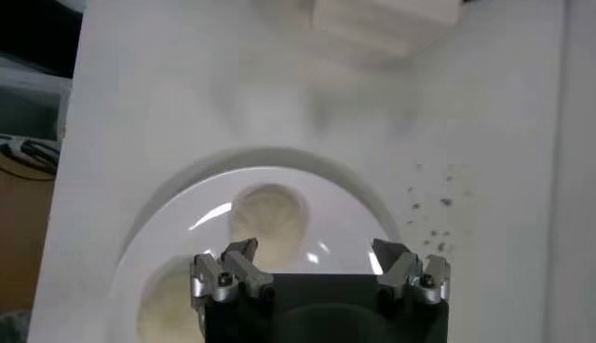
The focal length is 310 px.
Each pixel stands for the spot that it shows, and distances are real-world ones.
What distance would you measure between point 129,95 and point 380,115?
284 millimetres

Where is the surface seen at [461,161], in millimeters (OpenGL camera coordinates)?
(197, 14, -373)

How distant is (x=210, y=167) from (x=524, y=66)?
0.41 meters

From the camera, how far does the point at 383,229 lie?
0.34 m

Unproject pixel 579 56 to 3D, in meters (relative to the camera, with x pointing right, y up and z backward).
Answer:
(0.356, 0.149, -0.388)

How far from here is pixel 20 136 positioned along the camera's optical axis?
769 mm

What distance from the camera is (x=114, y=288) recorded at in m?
0.31

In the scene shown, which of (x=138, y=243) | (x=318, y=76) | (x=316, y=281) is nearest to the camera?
(x=316, y=281)

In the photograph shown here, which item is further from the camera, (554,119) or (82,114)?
(554,119)

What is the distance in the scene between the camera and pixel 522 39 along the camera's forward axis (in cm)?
39.0

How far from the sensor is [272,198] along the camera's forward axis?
33.6cm

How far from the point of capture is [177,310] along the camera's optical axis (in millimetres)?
325

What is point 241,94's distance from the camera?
345 mm

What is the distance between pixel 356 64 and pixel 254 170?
0.569 feet

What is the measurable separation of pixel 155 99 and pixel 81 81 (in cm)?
7.9

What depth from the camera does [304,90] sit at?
0.35 m

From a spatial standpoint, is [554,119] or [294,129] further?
[554,119]
